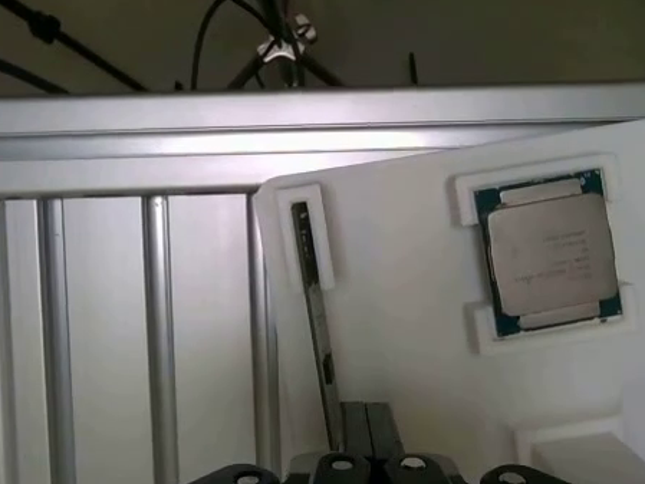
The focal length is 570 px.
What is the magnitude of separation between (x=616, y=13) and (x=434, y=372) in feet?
3.549

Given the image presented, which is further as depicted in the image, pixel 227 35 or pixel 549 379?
pixel 227 35

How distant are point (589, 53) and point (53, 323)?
1.084 m

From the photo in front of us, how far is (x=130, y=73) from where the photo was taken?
3.307ft

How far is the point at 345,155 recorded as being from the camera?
212 mm

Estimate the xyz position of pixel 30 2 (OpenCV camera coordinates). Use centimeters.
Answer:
(-53.6, -44.1, 100.7)

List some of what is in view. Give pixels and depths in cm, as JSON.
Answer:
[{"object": "ram", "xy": [318, 345], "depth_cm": 18.5}, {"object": "white holder", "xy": [410, 331], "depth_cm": 21.0}, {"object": "square silver processor chip", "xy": [549, 252], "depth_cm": 19.5}]

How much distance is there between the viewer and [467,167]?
20.5 centimetres

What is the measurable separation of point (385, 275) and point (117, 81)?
0.942 m

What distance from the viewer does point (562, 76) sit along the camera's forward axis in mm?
1029

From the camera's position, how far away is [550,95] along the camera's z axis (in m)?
0.210

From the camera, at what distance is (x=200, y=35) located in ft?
3.304

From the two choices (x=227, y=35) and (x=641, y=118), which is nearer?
(x=641, y=118)

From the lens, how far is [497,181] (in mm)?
196

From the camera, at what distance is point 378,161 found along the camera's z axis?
20.6 cm

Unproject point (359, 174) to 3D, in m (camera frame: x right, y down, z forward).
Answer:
(0.014, -0.025, 0.206)

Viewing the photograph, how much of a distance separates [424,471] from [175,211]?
0.138m
